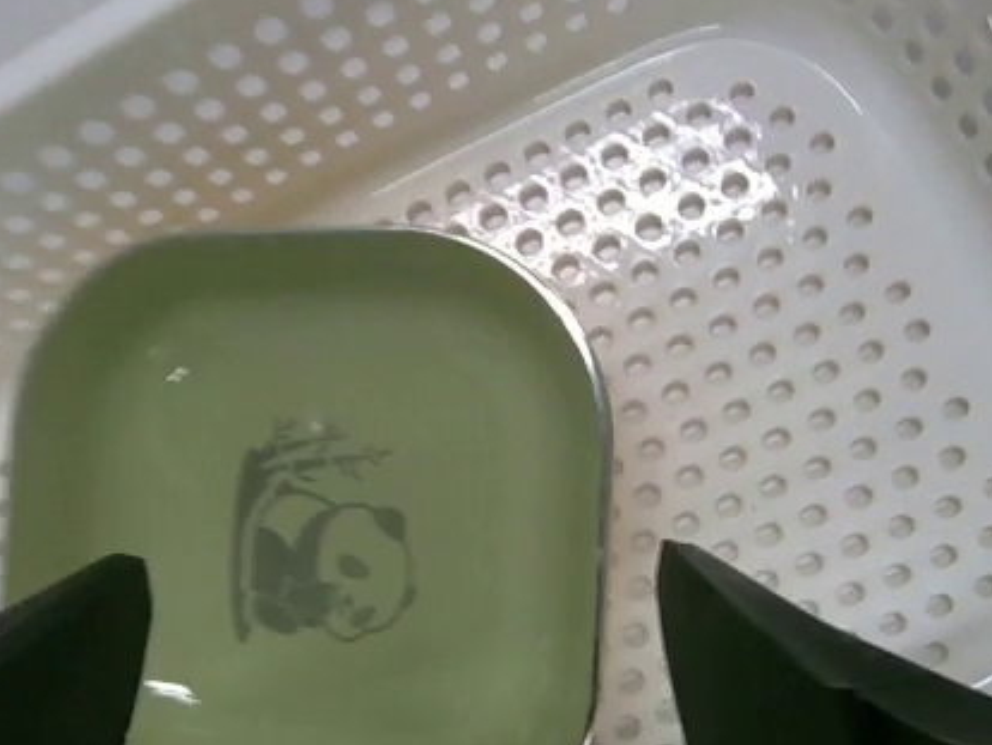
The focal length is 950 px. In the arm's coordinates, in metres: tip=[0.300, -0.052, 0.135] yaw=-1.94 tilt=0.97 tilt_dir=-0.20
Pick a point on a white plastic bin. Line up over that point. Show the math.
White plastic bin: at (815, 295)
Spot straight below the gripper: (501, 552)
Error right in the image ≈ 0.078 m
Error up in the image ≈ 0.064 m
Image right, in the arm's axes = (cos(yaw), sin(yaw)) = (cos(-1.94), sin(-1.94)) = (-0.361, -0.933)
Image up, in the arm's axes = (-sin(yaw), cos(yaw)) = (0.933, -0.361)
Move = error right · image right + error up · image up = 0.078 · (-0.361, -0.933) + 0.064 · (0.933, -0.361) = (0.032, -0.096) m
Goal = tip + move = (0.300, -0.052) + (0.032, -0.096) = (0.332, -0.148) m
Distance to move = √(0.032² + (-0.096)²) = 0.101 m
Lined up already (within 0.02 m)? 0.101 ≥ 0.02, so no
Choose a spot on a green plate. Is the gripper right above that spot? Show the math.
Green plate: at (300, 679)
Spot straight below the gripper: (501, 552)
Error right in the image ≈ -0.053 m
Error up in the image ≈ -0.034 m
Image right, in the arm's axes = (cos(yaw), sin(yaw)) = (cos(-1.94), sin(-1.94)) = (-0.361, -0.933)
Image up, in the arm's axes = (-sin(yaw), cos(yaw)) = (0.933, -0.361)
Move = error right · image right + error up · image up = -0.053 · (-0.361, -0.933) + (-0.034) · (0.933, -0.361) = (-0.013, 0.062) m
Goal = tip + move = (0.300, -0.052) + (-0.013, 0.062) = (0.287, 0.010) m
Distance to move = √((-0.013)² + 0.062²) = 0.063 m
Lined up (within 0.02 m)? 0.063 ≥ 0.02, so no
